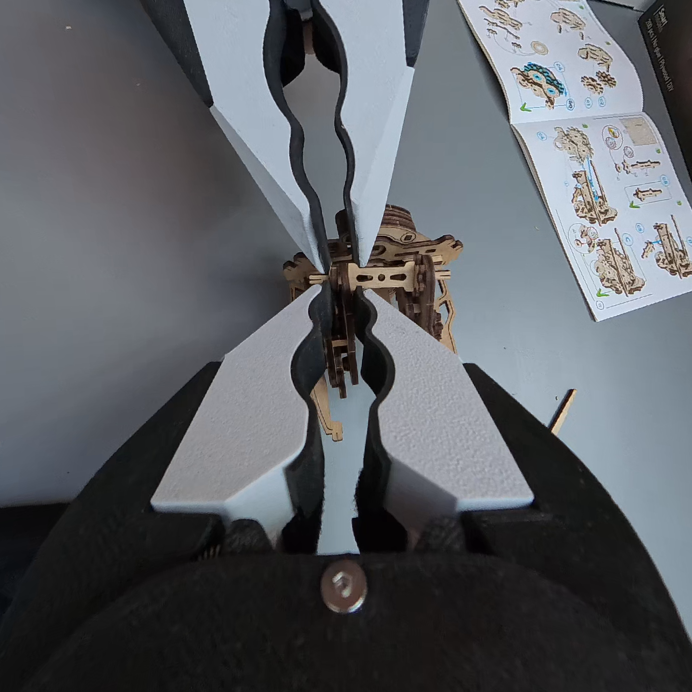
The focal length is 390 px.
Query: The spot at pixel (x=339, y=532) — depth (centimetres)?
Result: 19.1 centimetres
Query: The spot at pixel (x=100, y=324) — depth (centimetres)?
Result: 18.1 centimetres
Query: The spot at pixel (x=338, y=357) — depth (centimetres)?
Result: 15.6 centimetres
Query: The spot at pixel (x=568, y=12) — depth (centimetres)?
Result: 31.0 centimetres
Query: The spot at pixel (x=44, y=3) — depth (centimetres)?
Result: 20.0 centimetres
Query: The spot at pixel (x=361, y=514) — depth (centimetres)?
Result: 19.5 centimetres
